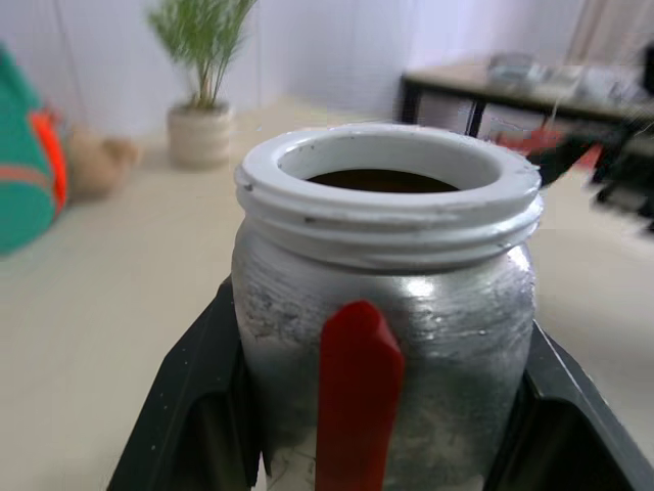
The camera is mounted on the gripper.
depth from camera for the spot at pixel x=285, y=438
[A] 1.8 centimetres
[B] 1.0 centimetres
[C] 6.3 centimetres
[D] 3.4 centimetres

C

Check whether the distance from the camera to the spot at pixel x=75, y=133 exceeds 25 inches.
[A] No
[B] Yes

A

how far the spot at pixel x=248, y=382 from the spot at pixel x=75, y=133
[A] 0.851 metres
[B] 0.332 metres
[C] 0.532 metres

C

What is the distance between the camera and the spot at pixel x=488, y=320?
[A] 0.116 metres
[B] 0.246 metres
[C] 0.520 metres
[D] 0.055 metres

D

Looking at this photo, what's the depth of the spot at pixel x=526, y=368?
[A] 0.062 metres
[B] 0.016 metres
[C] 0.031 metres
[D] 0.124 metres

A

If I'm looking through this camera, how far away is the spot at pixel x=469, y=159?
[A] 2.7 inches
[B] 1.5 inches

A

